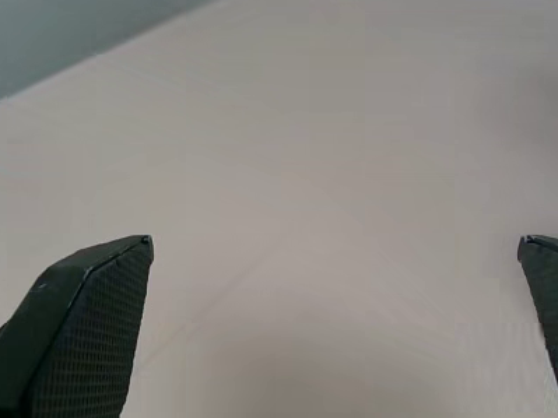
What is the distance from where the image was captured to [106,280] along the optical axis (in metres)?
0.080

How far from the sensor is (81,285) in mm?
73

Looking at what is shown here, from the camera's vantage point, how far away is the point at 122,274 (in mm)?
88

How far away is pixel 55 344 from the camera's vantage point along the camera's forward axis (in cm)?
6.3

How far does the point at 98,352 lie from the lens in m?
0.076

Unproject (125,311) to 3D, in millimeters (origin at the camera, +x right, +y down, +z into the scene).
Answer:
(-25, 17, 89)

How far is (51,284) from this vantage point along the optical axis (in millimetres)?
75

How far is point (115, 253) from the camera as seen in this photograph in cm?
8.8

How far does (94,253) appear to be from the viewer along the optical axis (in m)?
0.090

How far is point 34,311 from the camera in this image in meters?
0.069

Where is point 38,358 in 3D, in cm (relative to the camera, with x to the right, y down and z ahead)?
(-2.7, 1.7, 6.1)
